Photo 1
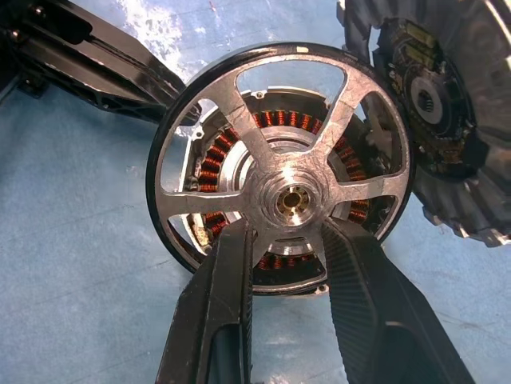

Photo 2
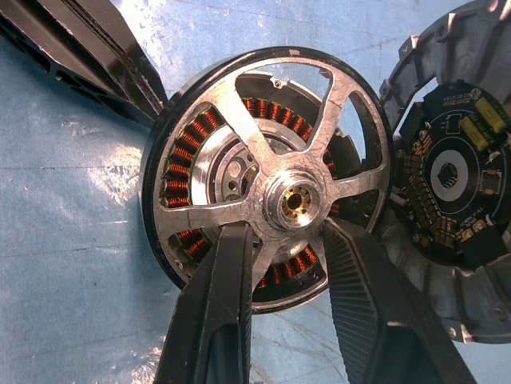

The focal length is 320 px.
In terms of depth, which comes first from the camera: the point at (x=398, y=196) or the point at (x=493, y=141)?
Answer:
the point at (x=493, y=141)
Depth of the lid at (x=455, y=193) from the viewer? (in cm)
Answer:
9.1 cm
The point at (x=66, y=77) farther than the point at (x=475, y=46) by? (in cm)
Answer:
2.8 cm
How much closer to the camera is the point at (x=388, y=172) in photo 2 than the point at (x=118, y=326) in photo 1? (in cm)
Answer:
4.0 cm
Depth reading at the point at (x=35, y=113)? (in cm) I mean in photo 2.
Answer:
12.3 cm
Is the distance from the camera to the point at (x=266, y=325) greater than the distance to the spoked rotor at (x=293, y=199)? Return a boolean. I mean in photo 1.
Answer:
true
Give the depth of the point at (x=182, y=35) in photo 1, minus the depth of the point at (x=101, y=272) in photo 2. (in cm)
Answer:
6.0 cm
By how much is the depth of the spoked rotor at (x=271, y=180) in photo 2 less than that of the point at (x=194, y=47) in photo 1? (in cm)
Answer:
9.6 cm
